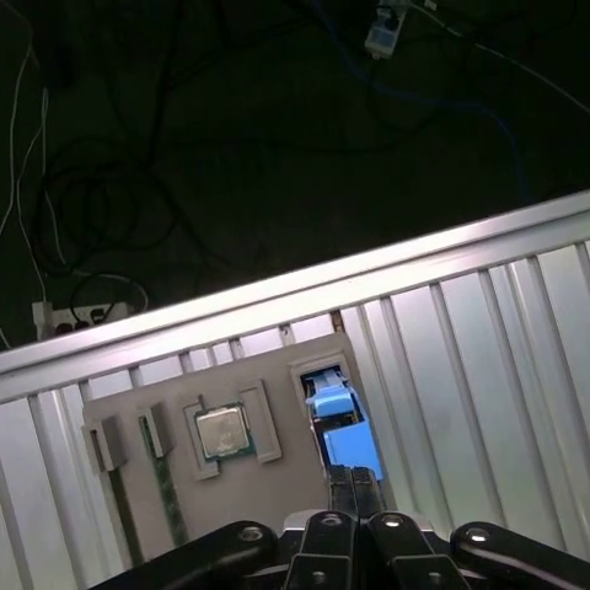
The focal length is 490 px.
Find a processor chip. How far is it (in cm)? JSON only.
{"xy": [224, 430], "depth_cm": 34.9}
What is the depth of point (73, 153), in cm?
121.5
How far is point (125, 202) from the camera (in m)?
1.210
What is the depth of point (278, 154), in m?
1.212
